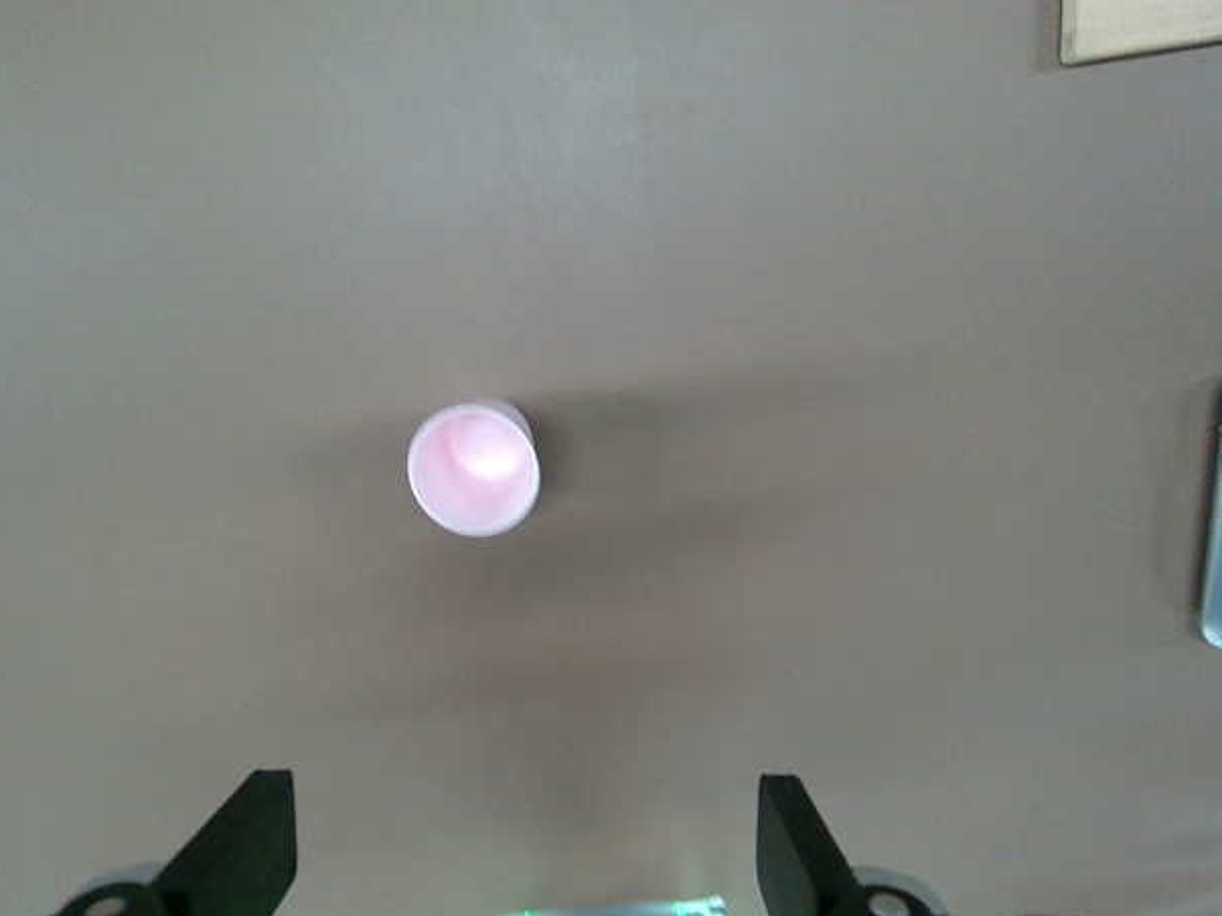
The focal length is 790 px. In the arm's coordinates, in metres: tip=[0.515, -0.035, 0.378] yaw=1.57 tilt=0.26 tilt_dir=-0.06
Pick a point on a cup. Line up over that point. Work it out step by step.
Cup: pixel (475, 467)
Where the gripper would land: (570, 395)
Gap right in the picture: about -0.066 m
Gap up in the picture: about -0.046 m
Picture right, in the arm's axes = (cos(yaw), sin(yaw)) = (cos(1.57), sin(1.57)) = (0.001, 1.000)
Picture up, in the arm's axes = (-sin(yaw), cos(yaw)) = (-1.000, 0.001)
Move = gap right * picture right + gap up * picture up = -0.066 * (0.001, 1.000) + (-0.046) * (-1.000, 0.001) = (0.046, -0.066) m
Target = tip + move = (0.515, -0.035) + (0.046, -0.066) = (0.561, -0.101) m
Length of the move = sqrt(0.046^2 + (-0.066)^2) = 0.080 m
Lined up already (within 0.02 m)? 0.080 >= 0.02, so no
